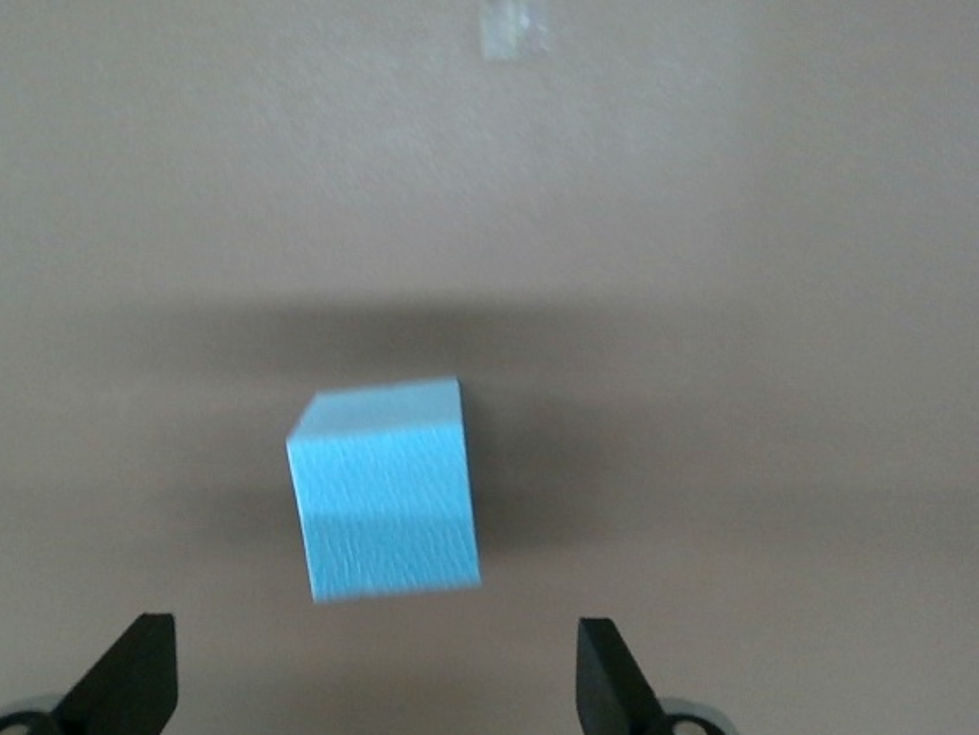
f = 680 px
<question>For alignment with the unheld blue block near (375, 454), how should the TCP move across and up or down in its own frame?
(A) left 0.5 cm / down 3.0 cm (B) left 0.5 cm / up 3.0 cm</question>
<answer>B</answer>
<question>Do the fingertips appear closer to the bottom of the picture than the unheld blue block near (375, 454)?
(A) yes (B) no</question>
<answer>A</answer>
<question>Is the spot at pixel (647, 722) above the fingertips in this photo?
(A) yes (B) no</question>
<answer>B</answer>
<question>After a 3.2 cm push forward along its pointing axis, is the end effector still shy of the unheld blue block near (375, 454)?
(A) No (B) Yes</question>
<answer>B</answer>
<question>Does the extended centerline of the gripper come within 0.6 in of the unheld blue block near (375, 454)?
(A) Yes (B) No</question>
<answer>B</answer>
